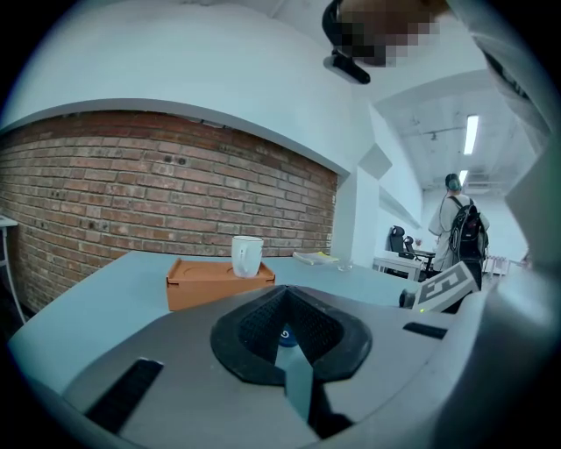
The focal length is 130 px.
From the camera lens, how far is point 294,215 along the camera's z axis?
2.729 ft

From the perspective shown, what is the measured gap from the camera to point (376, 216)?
1.022 metres

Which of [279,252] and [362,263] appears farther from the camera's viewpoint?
[362,263]

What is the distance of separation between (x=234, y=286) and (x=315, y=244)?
2.476 feet

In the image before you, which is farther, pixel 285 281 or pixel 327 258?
pixel 327 258

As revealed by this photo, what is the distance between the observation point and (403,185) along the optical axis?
1.712 metres

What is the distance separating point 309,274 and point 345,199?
2.203 ft

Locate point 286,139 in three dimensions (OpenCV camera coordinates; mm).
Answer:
(22, -452, 645)

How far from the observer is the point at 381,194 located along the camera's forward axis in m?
1.308

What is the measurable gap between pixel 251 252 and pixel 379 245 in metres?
1.874

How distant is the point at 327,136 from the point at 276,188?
50.2 centimetres

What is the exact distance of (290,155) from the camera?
2.602 feet

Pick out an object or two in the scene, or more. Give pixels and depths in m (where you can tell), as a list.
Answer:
- backpack (456, 231)
- brick wall (159, 194)
- white cup (245, 255): 0.276 m
- orange tray (218, 282): 0.246 m

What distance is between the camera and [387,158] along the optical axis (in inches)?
33.08

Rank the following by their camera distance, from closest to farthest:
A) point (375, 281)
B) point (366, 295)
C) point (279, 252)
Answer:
point (366, 295), point (375, 281), point (279, 252)

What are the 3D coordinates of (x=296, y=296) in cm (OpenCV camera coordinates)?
(1.1, 5.4, 9.0)

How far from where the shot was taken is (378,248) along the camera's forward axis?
5.020 feet

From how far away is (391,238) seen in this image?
166.6cm
